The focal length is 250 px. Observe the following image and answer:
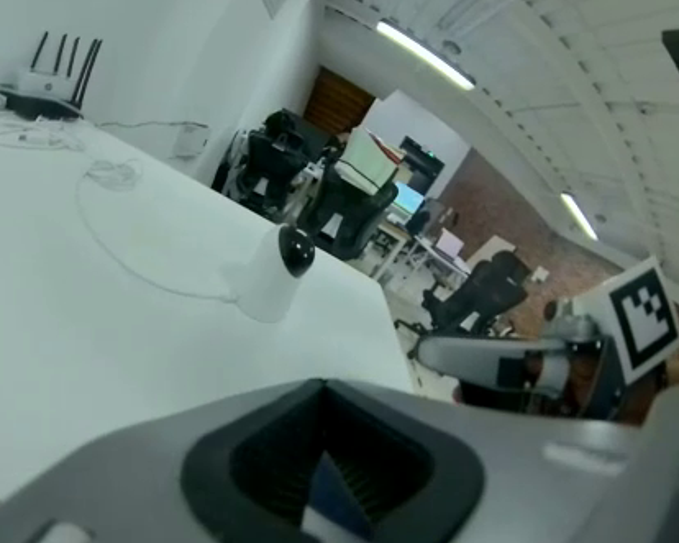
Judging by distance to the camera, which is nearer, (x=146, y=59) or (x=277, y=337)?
(x=277, y=337)

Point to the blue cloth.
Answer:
(335, 491)

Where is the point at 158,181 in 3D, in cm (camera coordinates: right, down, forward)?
(-36.7, -18.4, 40.7)

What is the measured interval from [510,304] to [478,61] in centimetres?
267.8

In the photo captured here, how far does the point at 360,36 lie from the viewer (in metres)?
2.564

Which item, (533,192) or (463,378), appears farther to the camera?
(533,192)

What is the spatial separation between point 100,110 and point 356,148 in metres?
1.252

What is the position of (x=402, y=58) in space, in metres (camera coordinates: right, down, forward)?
(0.935, -2.896, 2.696)

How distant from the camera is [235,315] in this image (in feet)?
0.872

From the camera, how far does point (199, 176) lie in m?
1.472

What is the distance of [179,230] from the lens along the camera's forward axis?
12.93 inches

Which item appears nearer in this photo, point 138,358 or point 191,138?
point 138,358

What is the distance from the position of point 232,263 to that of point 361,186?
1216 mm

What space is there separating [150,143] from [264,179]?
3.733 ft

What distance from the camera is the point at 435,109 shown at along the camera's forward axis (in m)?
3.148

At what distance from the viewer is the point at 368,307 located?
495mm

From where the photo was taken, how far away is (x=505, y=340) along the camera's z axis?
5.95 inches

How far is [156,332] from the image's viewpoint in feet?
0.606
